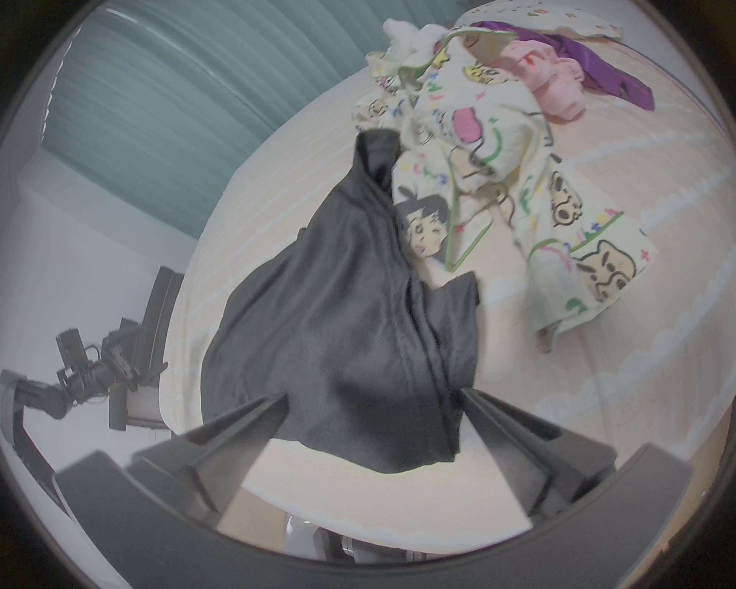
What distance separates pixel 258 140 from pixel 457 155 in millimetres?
1739

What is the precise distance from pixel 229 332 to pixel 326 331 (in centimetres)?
17.8

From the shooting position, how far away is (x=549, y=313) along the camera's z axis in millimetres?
67

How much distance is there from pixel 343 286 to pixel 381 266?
0.03 m

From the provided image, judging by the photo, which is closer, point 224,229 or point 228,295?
point 228,295

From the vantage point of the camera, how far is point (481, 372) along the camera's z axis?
0.324 feet

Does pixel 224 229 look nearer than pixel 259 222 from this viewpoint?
No

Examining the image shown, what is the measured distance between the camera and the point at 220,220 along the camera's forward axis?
0.62 meters

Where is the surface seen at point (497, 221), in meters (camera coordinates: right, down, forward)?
(0.095, -0.054, 0.124)

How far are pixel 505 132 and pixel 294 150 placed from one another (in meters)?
0.53

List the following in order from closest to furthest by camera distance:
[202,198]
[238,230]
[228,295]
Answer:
[228,295], [238,230], [202,198]

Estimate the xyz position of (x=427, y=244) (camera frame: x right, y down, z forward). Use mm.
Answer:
(38, -32, 121)

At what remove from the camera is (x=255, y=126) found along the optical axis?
3.415 feet

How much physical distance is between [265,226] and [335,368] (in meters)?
0.31

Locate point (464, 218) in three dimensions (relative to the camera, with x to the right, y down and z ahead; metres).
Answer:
(0.069, -0.054, 0.127)

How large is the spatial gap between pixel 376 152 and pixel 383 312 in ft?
0.34

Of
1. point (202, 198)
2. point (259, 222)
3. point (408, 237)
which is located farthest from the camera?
point (202, 198)

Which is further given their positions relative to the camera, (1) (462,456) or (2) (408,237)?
(2) (408,237)

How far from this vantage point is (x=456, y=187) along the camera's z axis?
0.372 feet

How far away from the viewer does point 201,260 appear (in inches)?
22.24

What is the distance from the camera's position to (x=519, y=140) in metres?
0.07

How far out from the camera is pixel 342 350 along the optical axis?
0.13m

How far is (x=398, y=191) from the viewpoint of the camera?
0.379 feet
